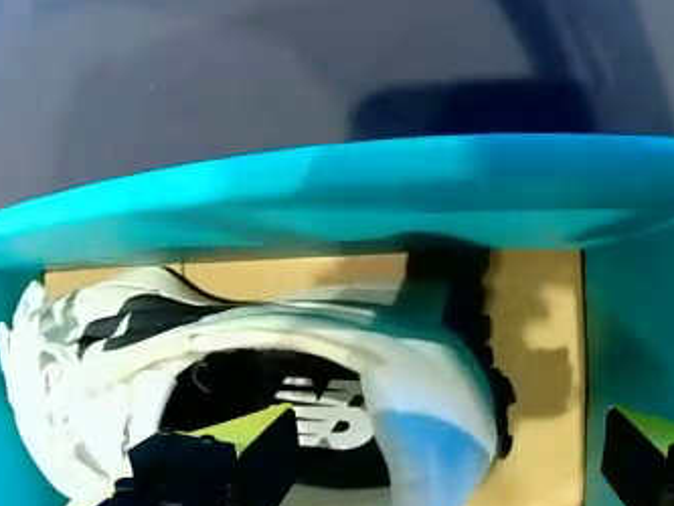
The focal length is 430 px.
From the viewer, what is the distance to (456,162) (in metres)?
0.068

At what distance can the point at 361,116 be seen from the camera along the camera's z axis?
218 mm

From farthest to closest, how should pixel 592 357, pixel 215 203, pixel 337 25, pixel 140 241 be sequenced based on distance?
pixel 337 25
pixel 592 357
pixel 140 241
pixel 215 203

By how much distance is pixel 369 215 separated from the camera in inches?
4.07

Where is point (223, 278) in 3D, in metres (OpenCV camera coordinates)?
(-0.062, 0.013, 0.228)

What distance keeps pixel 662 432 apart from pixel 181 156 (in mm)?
262

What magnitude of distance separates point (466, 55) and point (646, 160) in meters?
0.171

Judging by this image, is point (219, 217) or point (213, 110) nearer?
point (219, 217)

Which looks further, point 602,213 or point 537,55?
point 537,55

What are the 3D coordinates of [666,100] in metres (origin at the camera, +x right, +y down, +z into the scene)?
(0.177, -0.088, 0.174)

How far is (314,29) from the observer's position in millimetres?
228

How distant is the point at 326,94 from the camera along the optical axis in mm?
223

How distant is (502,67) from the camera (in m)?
0.199

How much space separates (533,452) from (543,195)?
6.33 inches

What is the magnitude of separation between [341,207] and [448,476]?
0.209 feet

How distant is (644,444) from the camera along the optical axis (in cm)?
6.8

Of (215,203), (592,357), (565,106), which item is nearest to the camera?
(215,203)

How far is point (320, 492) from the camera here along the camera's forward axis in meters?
0.137

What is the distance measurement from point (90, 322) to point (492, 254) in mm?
198

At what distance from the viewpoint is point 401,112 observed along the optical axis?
0.212 metres

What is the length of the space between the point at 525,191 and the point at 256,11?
0.235m

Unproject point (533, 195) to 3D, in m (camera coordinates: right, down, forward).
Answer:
(0.040, -0.012, 0.081)
